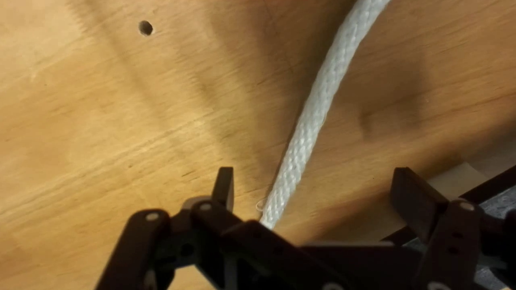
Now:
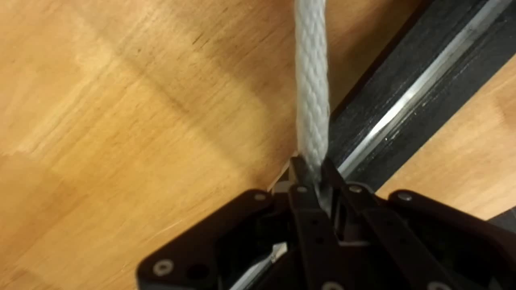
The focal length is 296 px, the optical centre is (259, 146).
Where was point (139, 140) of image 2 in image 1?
[106, 236]
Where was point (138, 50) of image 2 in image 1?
[130, 165]
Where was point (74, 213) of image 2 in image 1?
[20, 276]
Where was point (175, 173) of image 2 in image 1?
hidden
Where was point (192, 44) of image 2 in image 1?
[182, 176]
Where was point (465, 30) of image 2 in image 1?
hidden
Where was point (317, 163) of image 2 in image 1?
moved
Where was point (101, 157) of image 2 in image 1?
[64, 239]
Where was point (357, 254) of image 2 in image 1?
on the gripper
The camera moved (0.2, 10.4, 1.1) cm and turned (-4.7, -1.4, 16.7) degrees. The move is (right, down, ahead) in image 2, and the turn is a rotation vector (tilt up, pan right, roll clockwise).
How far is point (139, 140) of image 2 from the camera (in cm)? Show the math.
In image 1: (106, 236)
Lens distortion: small
With the camera's turn undone = (106, 236) rotated by (4.7, 1.4, -16.7) degrees = (146, 247)
Shift in y = 247 - 140 = 107 px
Pixels from centre = 247 - 146 = 101 px
Depth = (focal length × move down - pixels from centre × move ahead) / shift = (296 × 10.4 - 101 × 1.1) / 107 = (3078.4 - 111.1) / 107 = 2967.3 / 107 = 27.7 cm
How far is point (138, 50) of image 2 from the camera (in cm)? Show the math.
In image 1: (130, 165)
Lens distortion: small
With the camera's turn undone = (130, 165) rotated by (4.7, 1.4, -16.7) degrees = (146, 176)
Shift in y = 176 - 50 = 126 px
Pixels from centre = 176 - 146 = 30 px
Depth = (focal length × move down - pixels from centre × move ahead) / shift = (296 × 10.4 - 30 × 1.1) / 126 = (3078.4 - 33) / 126 = 3045.4 / 126 = 24.2 cm
